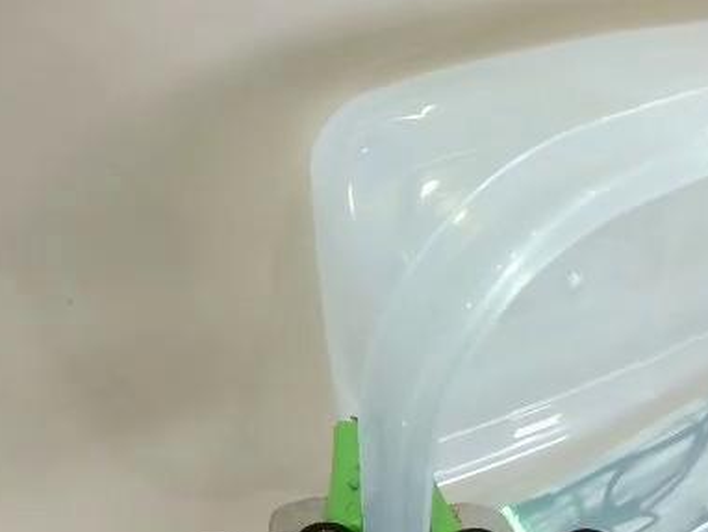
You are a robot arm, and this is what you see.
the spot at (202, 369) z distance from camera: 19.7 cm
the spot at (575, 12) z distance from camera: 18.2 cm
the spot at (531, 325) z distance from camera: 23.1 cm
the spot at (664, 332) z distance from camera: 25.4 cm
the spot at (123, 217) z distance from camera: 16.5 cm
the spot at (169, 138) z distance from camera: 16.0 cm
